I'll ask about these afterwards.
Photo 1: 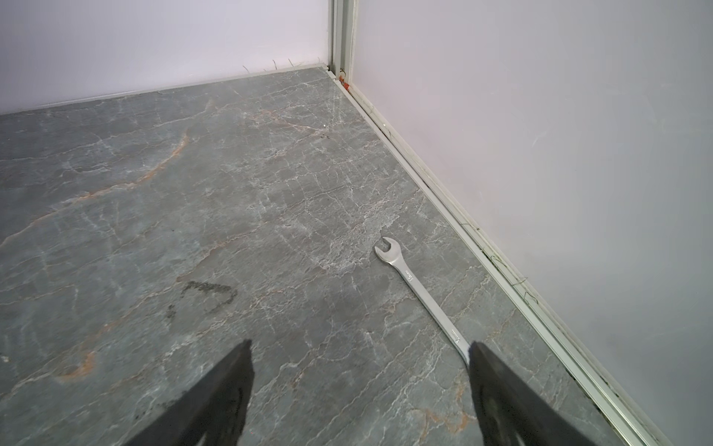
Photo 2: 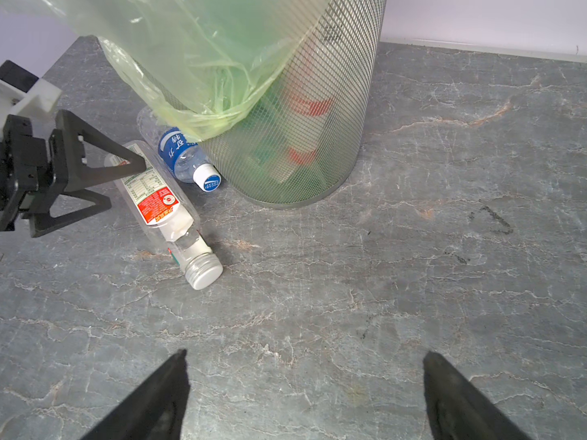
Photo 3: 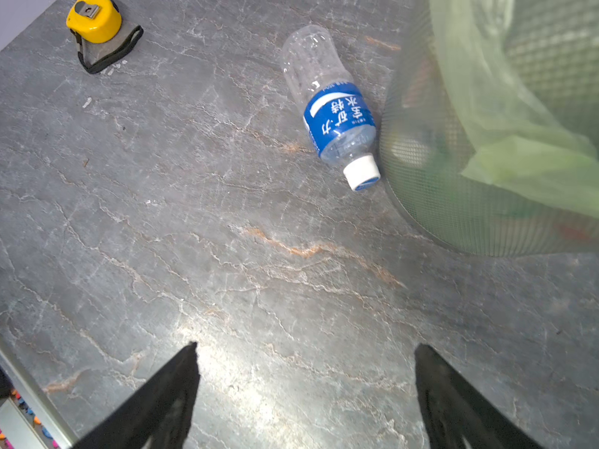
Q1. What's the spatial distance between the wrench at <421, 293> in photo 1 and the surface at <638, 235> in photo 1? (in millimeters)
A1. Measured point to point, the wrench at <421, 293> in photo 1 and the surface at <638, 235> in photo 1 are 156 millimeters apart.

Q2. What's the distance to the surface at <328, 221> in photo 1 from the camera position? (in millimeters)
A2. From the look of it, the surface at <328, 221> in photo 1 is 251 millimeters from the camera.

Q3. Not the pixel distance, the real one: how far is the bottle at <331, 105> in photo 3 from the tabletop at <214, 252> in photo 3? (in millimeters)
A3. The distance of the bottle at <331, 105> in photo 3 from the tabletop at <214, 252> in photo 3 is about 183 millimeters.

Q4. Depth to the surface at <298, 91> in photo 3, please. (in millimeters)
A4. Looking through the camera, the surface at <298, 91> in photo 3 is about 257 millimeters away.

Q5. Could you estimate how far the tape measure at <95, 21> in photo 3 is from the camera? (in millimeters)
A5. The tape measure at <95, 21> in photo 3 is at a depth of 322 millimeters.

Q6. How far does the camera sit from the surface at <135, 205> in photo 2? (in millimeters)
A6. From the look of it, the surface at <135, 205> in photo 2 is 337 millimeters from the camera.

